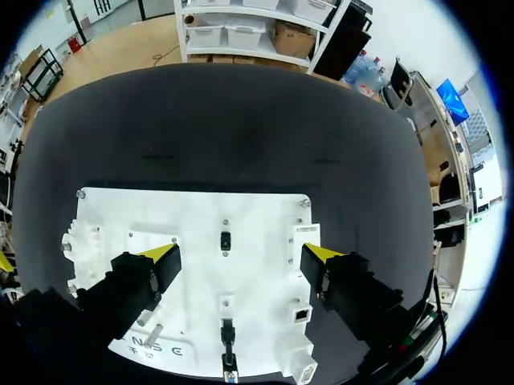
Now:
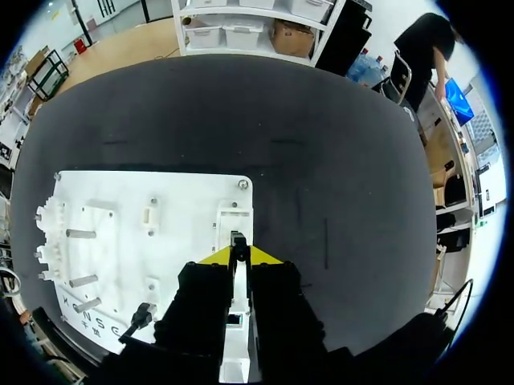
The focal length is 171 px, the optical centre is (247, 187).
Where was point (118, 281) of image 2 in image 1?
[185, 305]
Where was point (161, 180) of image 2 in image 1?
[227, 202]
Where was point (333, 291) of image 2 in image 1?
hidden
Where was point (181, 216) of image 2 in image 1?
[254, 234]
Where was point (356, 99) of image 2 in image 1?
[372, 116]
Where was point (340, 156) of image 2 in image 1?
[365, 173]
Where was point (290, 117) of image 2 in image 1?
[328, 139]
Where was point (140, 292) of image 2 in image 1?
[212, 310]
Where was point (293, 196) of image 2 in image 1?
[336, 209]
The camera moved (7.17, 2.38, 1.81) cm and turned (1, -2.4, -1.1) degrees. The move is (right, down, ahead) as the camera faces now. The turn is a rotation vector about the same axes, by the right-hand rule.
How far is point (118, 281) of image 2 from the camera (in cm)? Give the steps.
Match in image 1: (185, 305)
Lens distortion: too large to triangulate
Depth by eye ≈ 11.7 cm
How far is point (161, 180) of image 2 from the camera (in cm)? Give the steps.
Match in image 1: (227, 202)
Lens distortion: too large to triangulate
Depth by eye ≈ 15.1 cm
